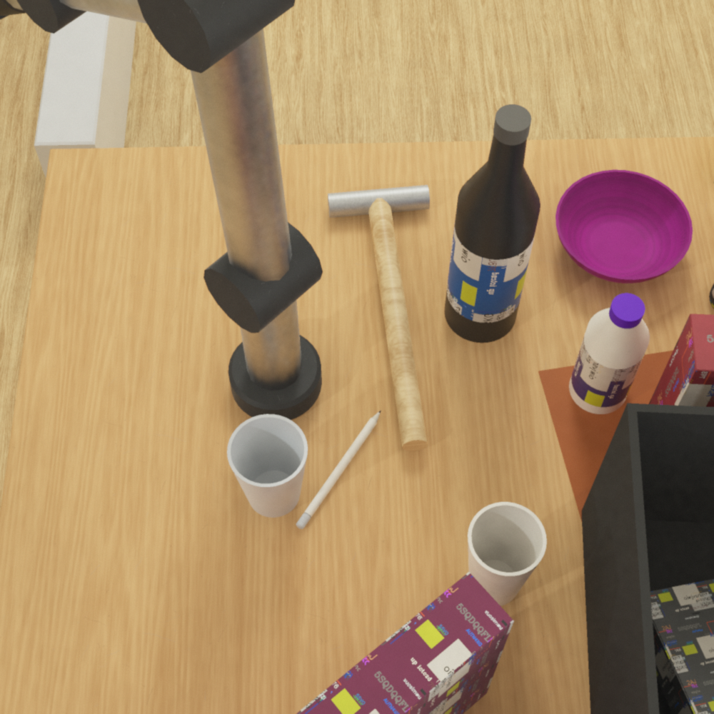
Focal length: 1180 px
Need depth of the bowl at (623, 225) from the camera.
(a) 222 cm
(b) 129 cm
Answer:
(b)
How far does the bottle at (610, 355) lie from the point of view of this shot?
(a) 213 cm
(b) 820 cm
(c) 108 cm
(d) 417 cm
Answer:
(c)
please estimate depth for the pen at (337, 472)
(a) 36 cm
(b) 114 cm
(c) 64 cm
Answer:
(b)
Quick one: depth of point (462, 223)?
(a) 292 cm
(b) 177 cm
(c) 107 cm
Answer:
(c)
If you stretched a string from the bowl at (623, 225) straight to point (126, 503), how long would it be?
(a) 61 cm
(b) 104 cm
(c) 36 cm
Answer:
(a)
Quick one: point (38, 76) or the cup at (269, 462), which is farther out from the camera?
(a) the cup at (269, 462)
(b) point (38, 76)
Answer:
(b)
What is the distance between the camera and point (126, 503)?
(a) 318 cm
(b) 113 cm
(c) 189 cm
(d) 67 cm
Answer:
(b)
